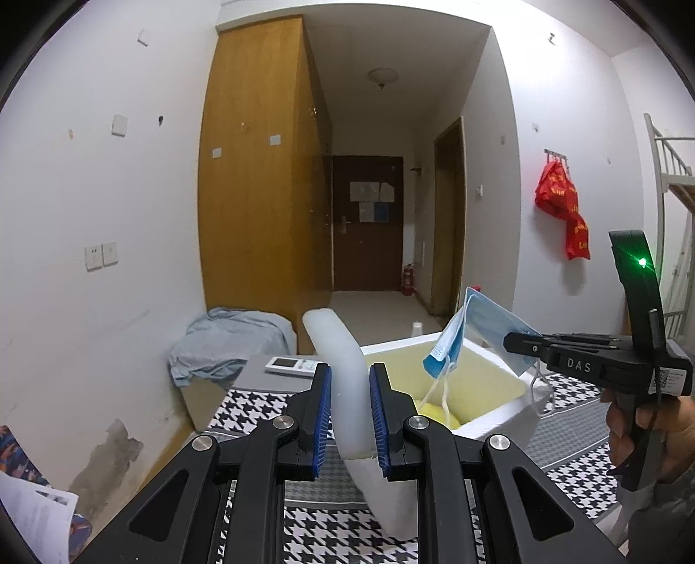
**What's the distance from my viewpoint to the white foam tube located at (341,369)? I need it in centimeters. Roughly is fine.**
13

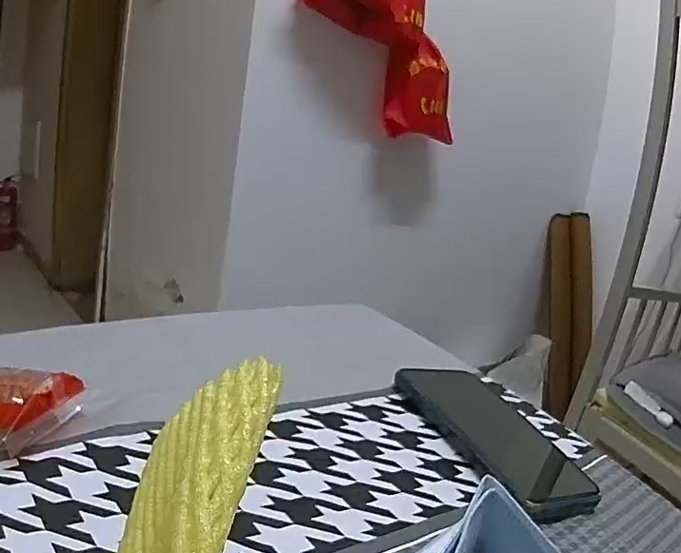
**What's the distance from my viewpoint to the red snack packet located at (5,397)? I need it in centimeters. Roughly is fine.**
26

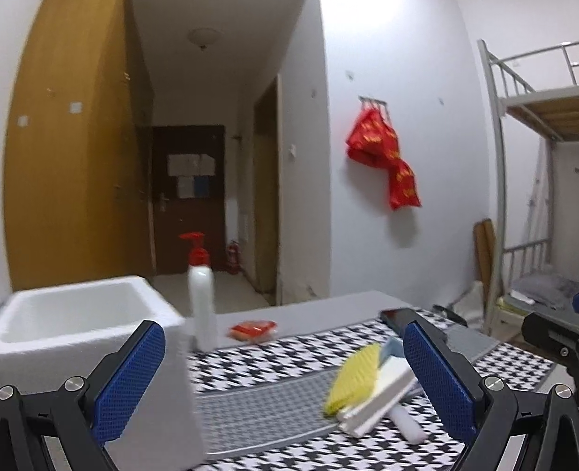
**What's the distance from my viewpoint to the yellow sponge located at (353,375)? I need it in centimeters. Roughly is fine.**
32

